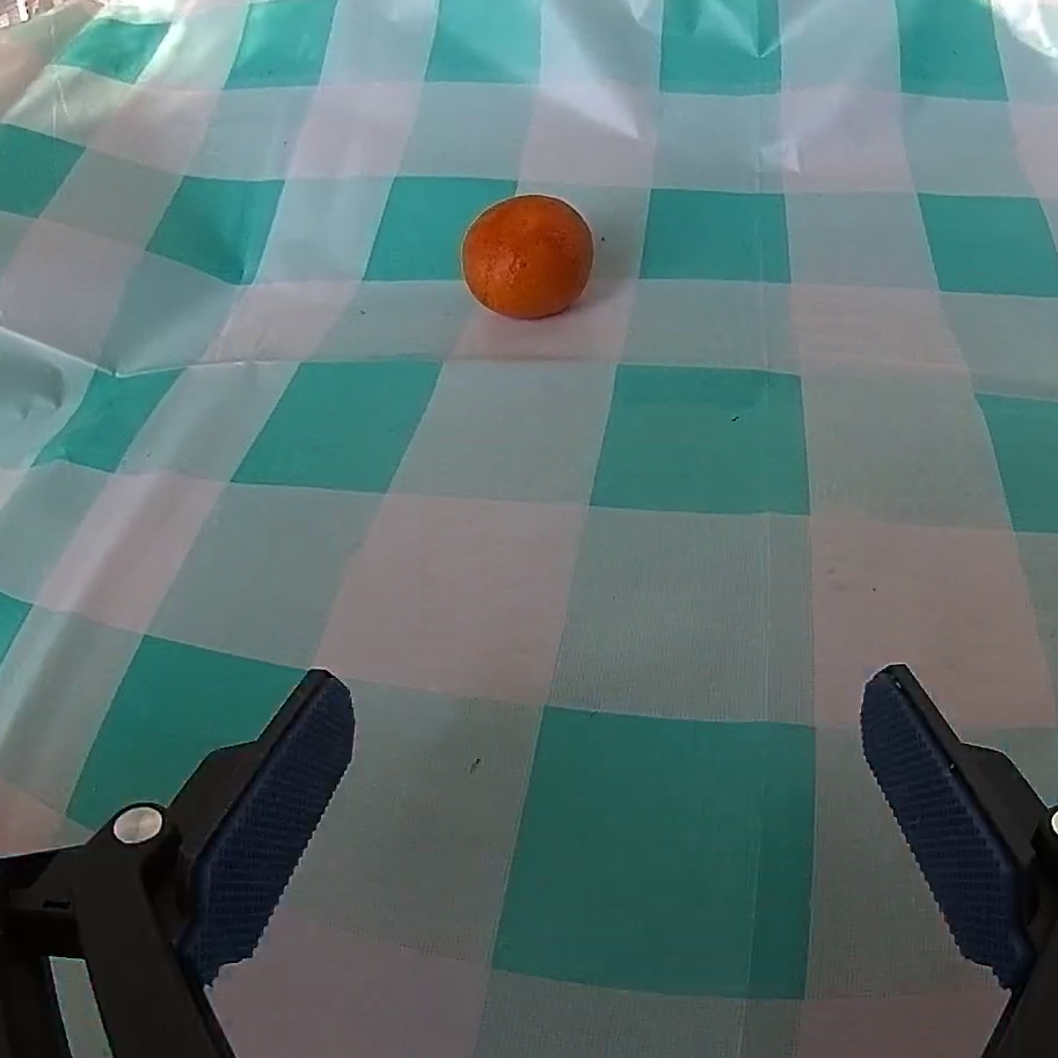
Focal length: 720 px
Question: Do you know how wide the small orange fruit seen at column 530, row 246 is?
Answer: About 4 centimetres

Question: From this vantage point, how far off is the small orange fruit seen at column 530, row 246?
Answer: About 22 centimetres

